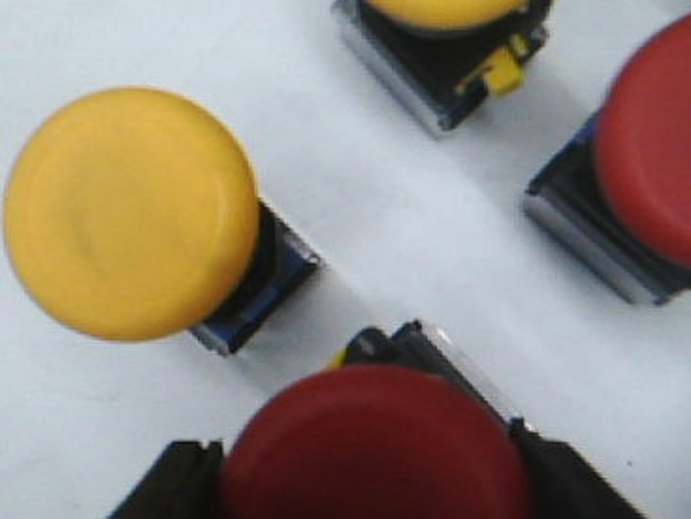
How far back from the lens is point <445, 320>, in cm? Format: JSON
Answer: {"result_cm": 20.5}
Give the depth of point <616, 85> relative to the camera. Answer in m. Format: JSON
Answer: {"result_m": 0.133}
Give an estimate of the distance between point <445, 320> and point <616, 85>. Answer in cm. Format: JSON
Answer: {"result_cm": 8.3}
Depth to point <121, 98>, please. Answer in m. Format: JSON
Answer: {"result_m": 0.138}
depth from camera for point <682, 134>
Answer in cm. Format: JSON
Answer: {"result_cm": 12.9}
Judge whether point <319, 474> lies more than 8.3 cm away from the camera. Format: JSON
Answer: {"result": true}
